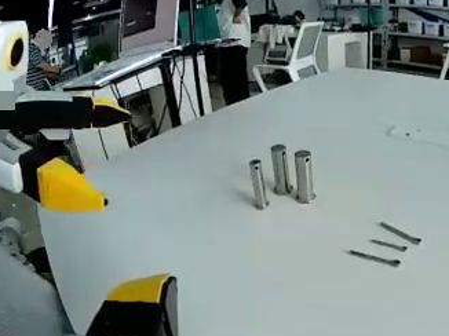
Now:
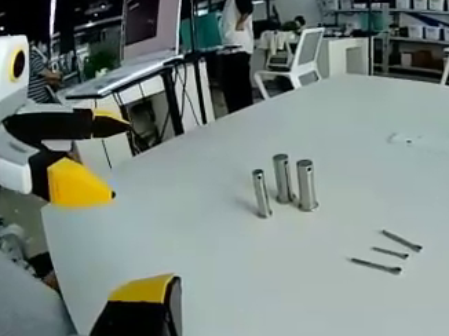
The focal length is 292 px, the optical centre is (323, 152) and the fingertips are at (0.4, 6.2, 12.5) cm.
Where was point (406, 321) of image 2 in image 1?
[406, 315]
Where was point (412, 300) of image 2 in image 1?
[412, 295]
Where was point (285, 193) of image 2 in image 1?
[283, 184]
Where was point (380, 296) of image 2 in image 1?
[379, 291]
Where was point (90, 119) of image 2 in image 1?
[89, 107]
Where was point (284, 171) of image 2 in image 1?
[282, 162]
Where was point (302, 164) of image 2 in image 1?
[300, 155]
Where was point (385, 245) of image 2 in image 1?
[384, 237]
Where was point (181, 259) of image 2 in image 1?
[178, 252]
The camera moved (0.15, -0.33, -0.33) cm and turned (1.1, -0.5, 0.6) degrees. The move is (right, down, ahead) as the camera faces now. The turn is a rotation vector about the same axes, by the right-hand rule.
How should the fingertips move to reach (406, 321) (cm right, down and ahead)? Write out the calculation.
In image 1: (406, 315)
Lens distortion: too large to triangulate
Depth by eye ≈ 21.2 cm
Right of the camera ≈ 7.1 cm
Down from the camera ≈ 14.4 cm
From the fingertips = (right, down, depth) − fingertips = (7.1, 14.4, 21.2) − (0.4, 6.2, 12.5) = (6.7, 8.2, 8.7) cm
Is that point where the fingertips would close? no
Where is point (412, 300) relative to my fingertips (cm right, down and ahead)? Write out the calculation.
In image 1: (412, 295)
Lens distortion: too large to triangulate
Depth by eye ≈ 23.1 cm
Right of the camera ≈ 8.0 cm
Down from the camera ≈ 13.4 cm
From the fingertips = (right, down, depth) − fingertips = (8.0, 13.4, 23.1) − (0.4, 6.2, 12.5) = (7.6, 7.2, 10.6) cm
Is that point where the fingertips would close? no
